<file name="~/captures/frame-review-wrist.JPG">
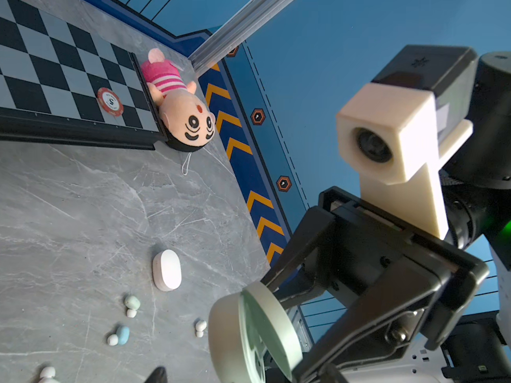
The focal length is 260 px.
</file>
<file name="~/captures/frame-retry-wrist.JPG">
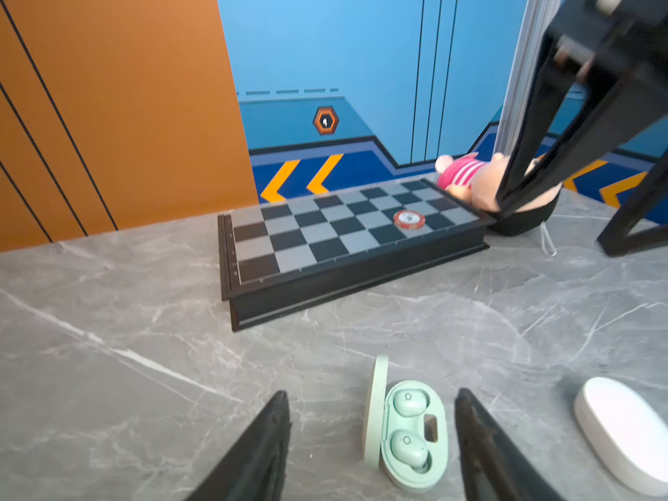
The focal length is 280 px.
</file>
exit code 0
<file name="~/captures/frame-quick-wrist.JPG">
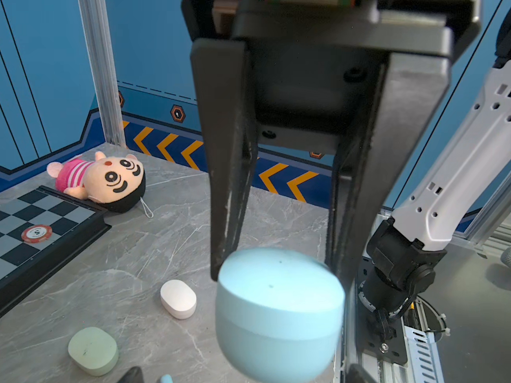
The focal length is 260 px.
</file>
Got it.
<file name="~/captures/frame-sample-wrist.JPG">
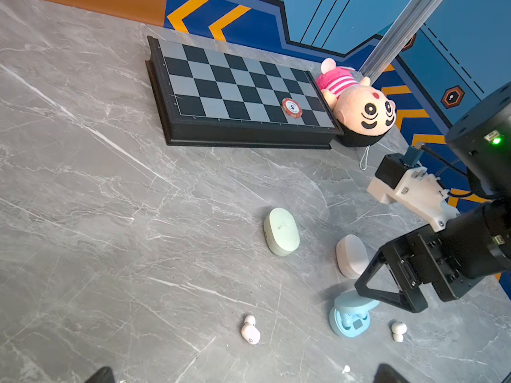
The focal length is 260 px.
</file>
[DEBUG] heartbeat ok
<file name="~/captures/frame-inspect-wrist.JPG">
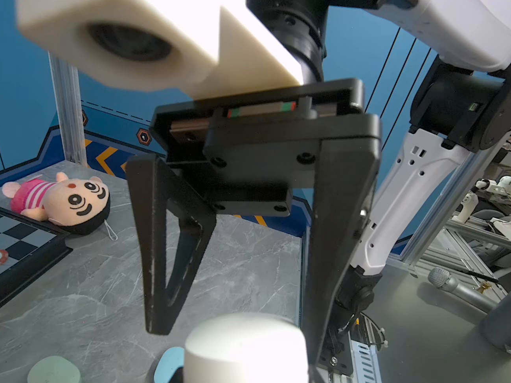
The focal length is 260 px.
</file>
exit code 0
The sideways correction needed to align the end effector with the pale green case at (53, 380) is 0.222 m left.
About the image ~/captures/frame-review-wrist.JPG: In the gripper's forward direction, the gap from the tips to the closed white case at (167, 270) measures 0.278 m.
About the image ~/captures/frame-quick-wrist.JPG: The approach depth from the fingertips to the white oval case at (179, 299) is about 0.240 m.
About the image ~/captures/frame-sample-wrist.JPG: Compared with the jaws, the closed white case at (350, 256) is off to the right.
